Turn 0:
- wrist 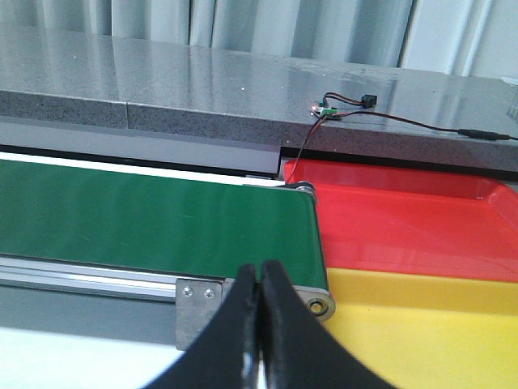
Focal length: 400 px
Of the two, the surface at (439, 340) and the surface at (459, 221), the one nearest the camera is the surface at (439, 340).
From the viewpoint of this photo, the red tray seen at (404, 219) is 52.9 cm away.
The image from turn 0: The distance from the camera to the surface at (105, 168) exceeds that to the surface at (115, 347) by 27.4 cm.
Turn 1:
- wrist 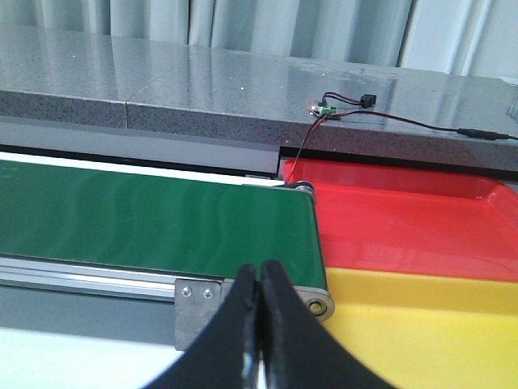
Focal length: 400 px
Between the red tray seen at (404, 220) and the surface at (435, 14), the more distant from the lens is the surface at (435, 14).
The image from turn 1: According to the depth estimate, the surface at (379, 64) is 113.5 cm from the camera.
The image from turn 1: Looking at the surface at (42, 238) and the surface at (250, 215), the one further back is the surface at (250, 215).
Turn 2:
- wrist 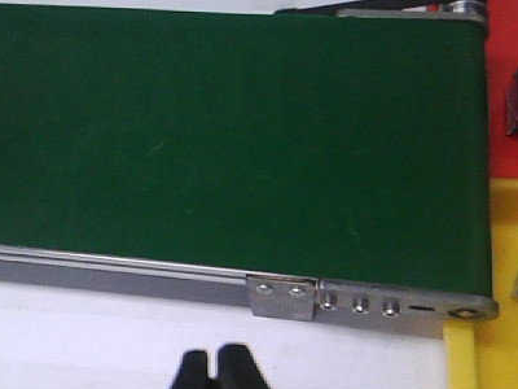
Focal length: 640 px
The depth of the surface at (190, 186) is 32.2 cm.
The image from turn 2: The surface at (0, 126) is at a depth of 34.0 cm.
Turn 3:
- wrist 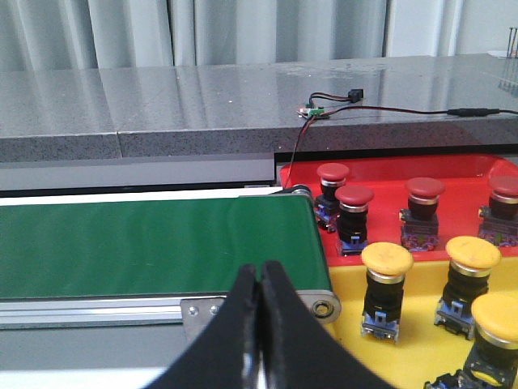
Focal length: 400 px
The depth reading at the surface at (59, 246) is 35.5 cm.
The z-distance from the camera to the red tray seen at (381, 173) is 59.6 cm.
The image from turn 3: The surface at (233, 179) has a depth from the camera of 61.0 cm.
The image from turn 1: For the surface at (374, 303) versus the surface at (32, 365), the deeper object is the surface at (374, 303).
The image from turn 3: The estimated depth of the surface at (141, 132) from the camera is 56.0 cm.
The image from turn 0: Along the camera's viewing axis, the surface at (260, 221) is 36.0 cm out.
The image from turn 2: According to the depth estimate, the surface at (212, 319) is 36.6 cm from the camera.
